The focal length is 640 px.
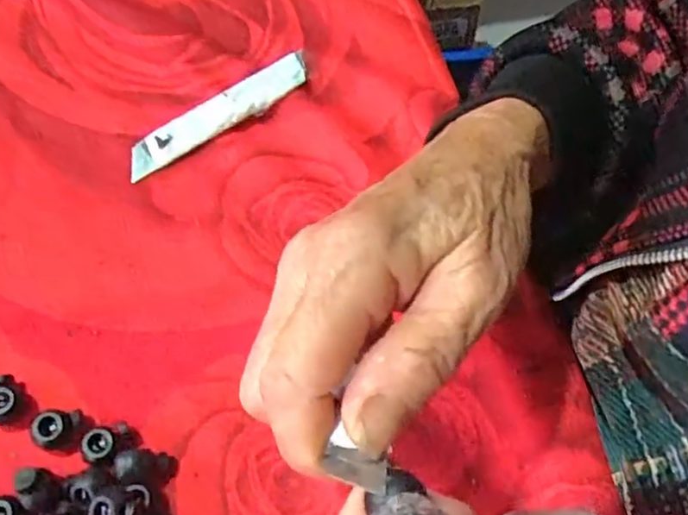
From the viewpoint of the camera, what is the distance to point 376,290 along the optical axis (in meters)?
0.169

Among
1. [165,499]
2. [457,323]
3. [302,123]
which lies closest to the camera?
[457,323]

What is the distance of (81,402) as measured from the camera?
0.265 metres

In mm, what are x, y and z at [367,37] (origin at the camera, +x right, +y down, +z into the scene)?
(13, -120, 352)

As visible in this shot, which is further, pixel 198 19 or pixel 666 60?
pixel 198 19

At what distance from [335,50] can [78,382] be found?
0.682 ft

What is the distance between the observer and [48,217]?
29.7 centimetres

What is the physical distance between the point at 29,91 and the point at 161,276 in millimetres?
128

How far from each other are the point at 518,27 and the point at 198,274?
954 millimetres

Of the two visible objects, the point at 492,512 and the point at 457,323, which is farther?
the point at 492,512

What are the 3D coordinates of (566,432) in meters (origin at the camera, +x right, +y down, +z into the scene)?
(0.090, 0.071, 0.257)

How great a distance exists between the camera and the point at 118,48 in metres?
0.338

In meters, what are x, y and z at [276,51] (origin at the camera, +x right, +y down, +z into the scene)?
(-0.036, -0.109, 0.341)

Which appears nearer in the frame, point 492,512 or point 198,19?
point 492,512

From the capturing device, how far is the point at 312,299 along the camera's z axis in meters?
0.168

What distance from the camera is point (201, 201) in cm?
30.0

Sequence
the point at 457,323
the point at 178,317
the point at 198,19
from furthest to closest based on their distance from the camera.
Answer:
1. the point at 198,19
2. the point at 178,317
3. the point at 457,323

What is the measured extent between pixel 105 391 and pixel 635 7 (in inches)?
10.87

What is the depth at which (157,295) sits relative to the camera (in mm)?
282

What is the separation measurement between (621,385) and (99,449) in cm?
20.2

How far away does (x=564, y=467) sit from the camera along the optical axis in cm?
24.9

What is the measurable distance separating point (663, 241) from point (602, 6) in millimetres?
125

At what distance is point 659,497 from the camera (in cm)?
22.1
